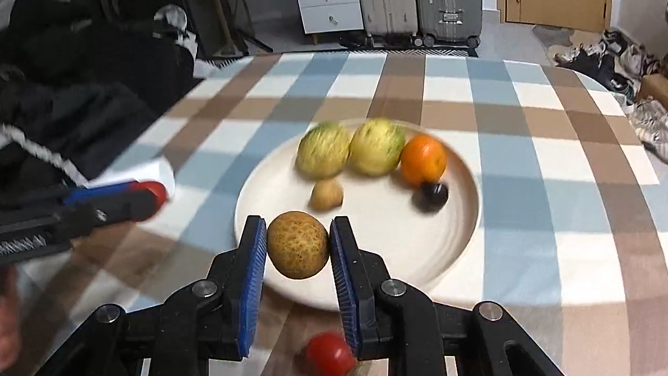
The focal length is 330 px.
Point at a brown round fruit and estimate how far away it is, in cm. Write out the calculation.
Position in the image: (297, 237)
Endpoints: (298, 211), (298, 279)
Size in pixels = 279 - 211 = 68 px
Actual size: about 2.7 cm
Distance = focal length * actual size / size in pixels = 330 * 2.7 / 68 = 13.1 cm
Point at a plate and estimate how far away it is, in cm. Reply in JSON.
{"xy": [417, 246], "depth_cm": 22.1}
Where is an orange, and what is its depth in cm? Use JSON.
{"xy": [423, 156], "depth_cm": 24.7}
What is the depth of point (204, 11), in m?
1.976
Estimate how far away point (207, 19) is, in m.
2.013
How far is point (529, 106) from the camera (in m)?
0.319
